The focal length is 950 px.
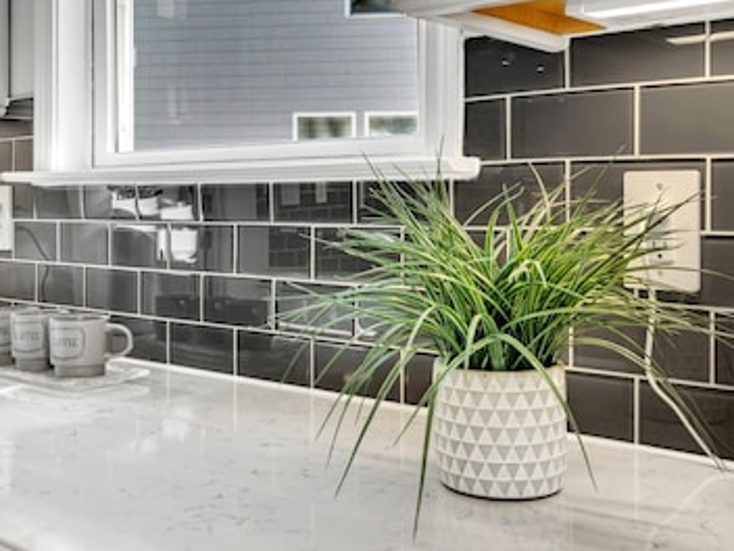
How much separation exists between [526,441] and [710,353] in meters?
0.30

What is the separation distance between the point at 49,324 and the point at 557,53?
1.00 m

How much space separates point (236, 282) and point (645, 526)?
3.07 ft

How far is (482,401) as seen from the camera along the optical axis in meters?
1.03

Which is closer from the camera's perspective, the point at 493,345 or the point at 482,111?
the point at 493,345

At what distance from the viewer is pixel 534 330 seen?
1059mm

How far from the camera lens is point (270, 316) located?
5.48 ft

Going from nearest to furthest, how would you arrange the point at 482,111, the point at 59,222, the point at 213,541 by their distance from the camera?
the point at 213,541 < the point at 482,111 < the point at 59,222

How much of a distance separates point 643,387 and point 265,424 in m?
0.53

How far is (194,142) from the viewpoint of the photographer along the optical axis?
188 cm

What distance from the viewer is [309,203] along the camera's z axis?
1595 mm

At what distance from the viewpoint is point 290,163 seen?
158 cm

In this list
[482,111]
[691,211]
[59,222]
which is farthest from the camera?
[59,222]

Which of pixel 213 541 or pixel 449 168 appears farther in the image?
pixel 449 168

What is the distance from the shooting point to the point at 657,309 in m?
1.07

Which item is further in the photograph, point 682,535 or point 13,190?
point 13,190

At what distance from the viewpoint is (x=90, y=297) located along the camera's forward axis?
6.51 feet

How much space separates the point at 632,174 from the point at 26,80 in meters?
1.45

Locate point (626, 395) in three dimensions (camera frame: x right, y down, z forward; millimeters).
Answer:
(338, 155, 1264)

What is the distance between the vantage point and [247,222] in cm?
169

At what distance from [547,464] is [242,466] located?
14.5 inches

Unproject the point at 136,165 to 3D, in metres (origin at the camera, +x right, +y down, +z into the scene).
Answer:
(-0.48, -0.23, 1.96)

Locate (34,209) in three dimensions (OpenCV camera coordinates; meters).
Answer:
(-0.74, -0.15, 2.10)
